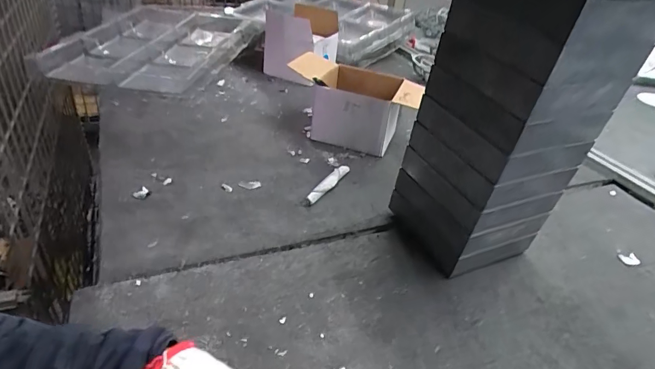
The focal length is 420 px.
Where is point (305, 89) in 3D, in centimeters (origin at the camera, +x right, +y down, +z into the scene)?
(-4.8, -20.5, 90.9)

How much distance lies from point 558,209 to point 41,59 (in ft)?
3.372

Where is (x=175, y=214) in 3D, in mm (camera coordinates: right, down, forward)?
(-191, 37, 527)

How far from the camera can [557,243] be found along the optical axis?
0.568 meters

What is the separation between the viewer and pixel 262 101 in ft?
2.911

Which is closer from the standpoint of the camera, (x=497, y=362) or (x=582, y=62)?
(x=582, y=62)

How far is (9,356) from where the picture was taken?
24.7 cm

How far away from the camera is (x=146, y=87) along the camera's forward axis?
869 mm

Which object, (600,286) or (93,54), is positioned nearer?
(600,286)

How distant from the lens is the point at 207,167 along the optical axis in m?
0.633

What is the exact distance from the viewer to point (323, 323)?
41.6cm

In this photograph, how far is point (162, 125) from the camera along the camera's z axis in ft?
2.406

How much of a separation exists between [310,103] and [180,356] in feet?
1.982

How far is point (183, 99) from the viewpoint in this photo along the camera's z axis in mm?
838

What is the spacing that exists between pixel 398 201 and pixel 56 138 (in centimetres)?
159.8

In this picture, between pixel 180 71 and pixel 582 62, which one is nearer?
pixel 582 62

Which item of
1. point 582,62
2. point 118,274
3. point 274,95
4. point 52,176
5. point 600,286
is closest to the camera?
point 582,62

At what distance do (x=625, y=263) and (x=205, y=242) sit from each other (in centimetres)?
53.3

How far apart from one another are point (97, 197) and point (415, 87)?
1.282 metres

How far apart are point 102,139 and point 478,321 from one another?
59.0 centimetres

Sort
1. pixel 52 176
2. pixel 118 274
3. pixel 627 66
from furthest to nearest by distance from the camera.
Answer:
1. pixel 52 176
2. pixel 118 274
3. pixel 627 66

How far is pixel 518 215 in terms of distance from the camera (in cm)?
46.0

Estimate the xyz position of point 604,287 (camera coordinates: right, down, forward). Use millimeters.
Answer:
(331, 123, 500)
